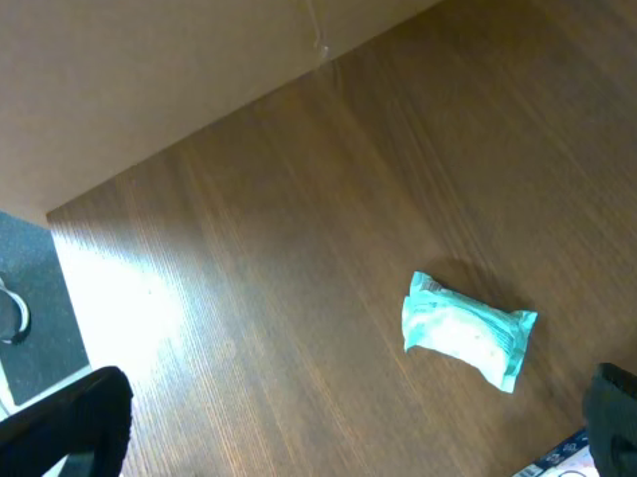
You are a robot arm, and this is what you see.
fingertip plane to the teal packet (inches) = 10
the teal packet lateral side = right
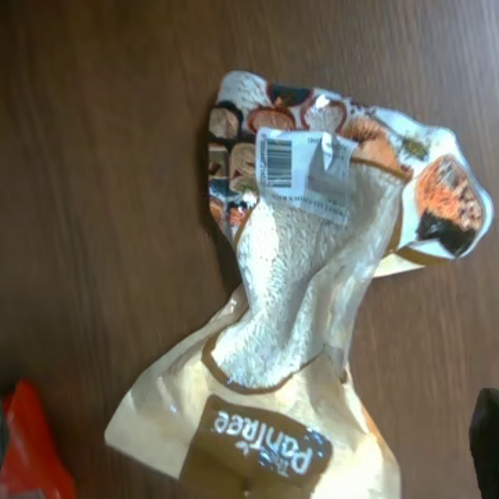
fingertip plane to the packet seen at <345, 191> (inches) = 5
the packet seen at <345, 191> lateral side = right
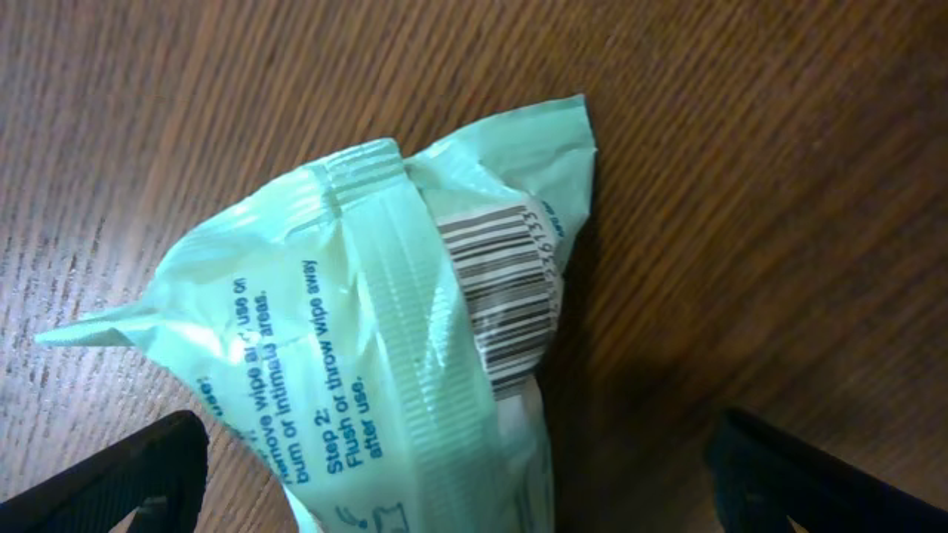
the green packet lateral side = left
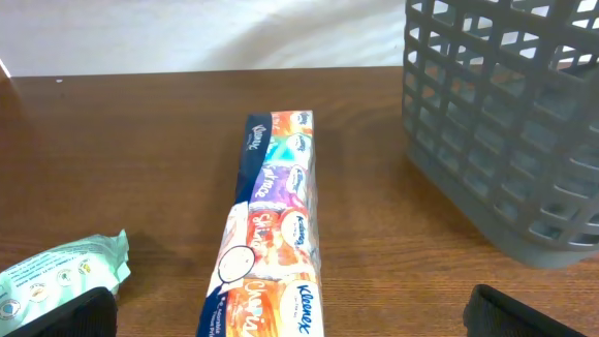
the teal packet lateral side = left
